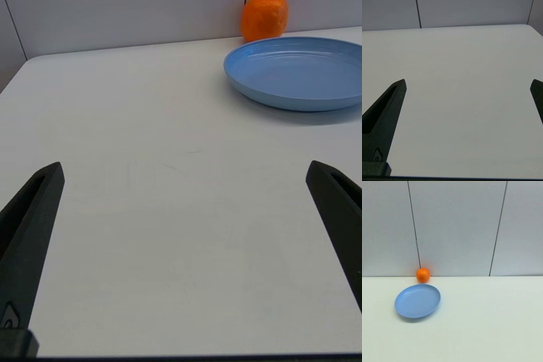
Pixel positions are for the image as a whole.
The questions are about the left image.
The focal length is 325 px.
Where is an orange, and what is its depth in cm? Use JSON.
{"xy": [263, 18], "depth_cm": 49.8}
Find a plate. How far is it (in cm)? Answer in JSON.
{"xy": [308, 71], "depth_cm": 44.0}
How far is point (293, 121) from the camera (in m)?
0.359
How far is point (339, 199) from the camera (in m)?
0.101
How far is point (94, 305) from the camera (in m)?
0.215
